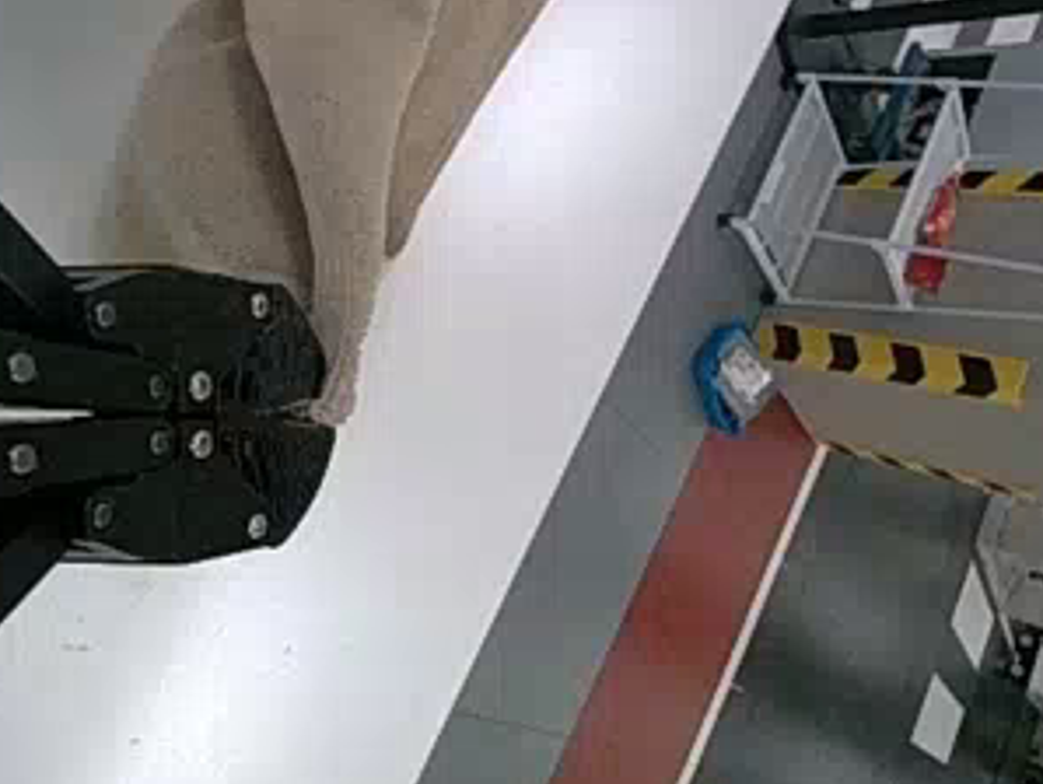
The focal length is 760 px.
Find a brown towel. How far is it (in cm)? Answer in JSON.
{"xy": [313, 92], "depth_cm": 33.0}
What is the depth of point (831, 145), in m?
2.457
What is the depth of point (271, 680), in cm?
43.4
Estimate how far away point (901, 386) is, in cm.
222.8
